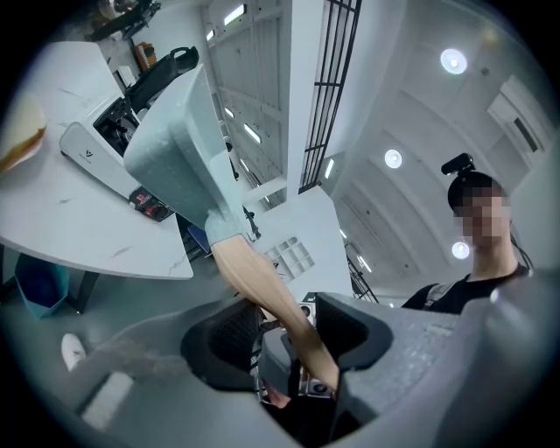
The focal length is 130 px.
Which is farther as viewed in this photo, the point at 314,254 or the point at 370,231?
the point at 370,231

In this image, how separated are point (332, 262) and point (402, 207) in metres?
3.392

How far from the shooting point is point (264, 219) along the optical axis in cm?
394.8

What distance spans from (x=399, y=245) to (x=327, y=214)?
3.697 m

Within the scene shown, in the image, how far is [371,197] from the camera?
4.776 metres

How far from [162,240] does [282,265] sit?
3183 mm

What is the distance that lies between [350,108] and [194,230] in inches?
163.61

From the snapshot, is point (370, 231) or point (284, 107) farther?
point (370, 231)

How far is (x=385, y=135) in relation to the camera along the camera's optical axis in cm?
305.2

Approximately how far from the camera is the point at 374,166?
4.006m

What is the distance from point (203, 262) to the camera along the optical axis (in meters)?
2.114

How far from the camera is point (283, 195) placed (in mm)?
4117

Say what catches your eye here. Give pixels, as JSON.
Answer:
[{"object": "pan", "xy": [174, 148]}, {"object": "handle", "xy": [262, 288]}]

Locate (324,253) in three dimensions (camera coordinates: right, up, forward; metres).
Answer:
(1.150, -0.781, 3.453)

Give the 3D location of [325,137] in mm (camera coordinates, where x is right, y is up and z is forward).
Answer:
(1099, 2173, 2861)

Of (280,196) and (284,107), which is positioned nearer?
(284,107)

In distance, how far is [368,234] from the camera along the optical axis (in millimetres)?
5746

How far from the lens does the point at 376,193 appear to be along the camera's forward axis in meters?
4.490
